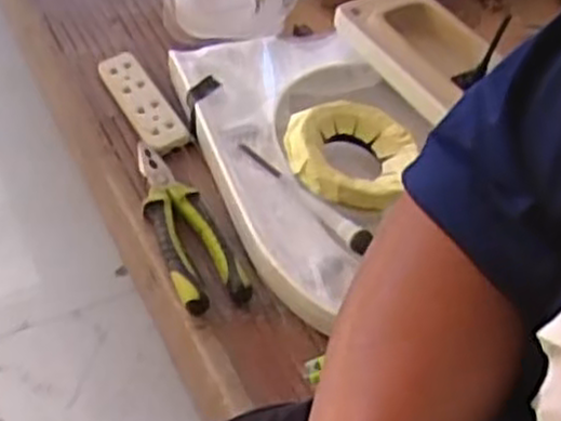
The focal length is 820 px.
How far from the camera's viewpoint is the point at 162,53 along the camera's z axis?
0.976 meters

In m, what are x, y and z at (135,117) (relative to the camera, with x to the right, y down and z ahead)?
(-0.154, -0.098, 0.853)

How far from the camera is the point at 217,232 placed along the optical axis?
2.500 feet

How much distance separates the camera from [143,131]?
84.7cm

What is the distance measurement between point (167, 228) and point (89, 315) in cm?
37.6

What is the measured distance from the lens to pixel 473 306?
35.6 cm

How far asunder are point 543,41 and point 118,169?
0.528m

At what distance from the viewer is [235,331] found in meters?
0.704

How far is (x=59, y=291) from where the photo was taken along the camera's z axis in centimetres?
109.7

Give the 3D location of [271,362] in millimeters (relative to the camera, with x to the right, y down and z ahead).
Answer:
(-9, 127, 697)

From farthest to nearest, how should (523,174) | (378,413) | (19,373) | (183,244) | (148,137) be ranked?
(19,373), (148,137), (183,244), (523,174), (378,413)

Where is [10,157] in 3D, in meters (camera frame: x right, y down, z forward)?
(-0.440, -0.086, 1.296)

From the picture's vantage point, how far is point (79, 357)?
1.024 metres

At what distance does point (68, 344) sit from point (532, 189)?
2.637 feet

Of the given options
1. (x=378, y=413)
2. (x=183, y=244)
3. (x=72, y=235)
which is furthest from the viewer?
(x=72, y=235)

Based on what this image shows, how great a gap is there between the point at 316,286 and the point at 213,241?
0.107m

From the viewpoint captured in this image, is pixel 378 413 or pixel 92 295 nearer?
pixel 378 413

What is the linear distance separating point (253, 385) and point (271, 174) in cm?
20.1

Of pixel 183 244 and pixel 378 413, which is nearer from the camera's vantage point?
pixel 378 413

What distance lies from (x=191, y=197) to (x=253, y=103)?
0.128 metres

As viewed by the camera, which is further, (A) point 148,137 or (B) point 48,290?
(B) point 48,290

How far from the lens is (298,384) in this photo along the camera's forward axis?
690 mm

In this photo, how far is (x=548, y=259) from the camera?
0.354 meters
